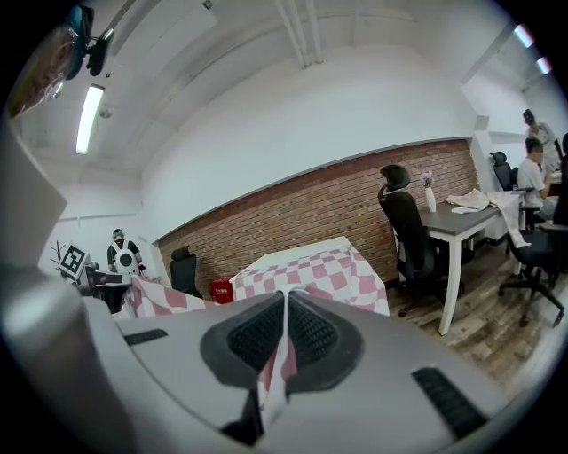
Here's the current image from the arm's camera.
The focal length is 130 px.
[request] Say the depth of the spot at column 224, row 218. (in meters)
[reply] 1.661
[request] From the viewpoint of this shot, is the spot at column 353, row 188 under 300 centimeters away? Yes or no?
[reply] Yes.
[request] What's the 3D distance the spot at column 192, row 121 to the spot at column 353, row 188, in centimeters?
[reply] 252.6
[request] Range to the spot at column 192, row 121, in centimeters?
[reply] 154.3
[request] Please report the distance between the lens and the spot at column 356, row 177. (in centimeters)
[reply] 121.7
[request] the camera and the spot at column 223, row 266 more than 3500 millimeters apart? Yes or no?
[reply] No.
